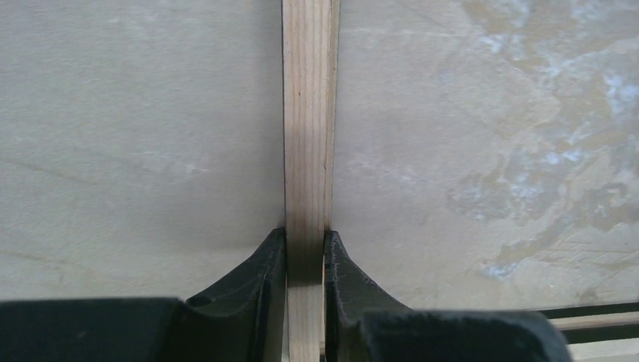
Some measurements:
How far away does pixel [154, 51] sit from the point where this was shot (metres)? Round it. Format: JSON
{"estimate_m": 0.11}

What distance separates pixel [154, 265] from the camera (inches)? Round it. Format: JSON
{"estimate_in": 6}

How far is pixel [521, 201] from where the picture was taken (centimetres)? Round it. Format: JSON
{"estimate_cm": 16}

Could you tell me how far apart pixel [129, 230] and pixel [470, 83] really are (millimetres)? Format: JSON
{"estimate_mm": 156}

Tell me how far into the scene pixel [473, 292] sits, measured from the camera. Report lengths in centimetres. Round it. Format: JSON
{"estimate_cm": 18}

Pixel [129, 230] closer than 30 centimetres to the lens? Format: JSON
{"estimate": true}

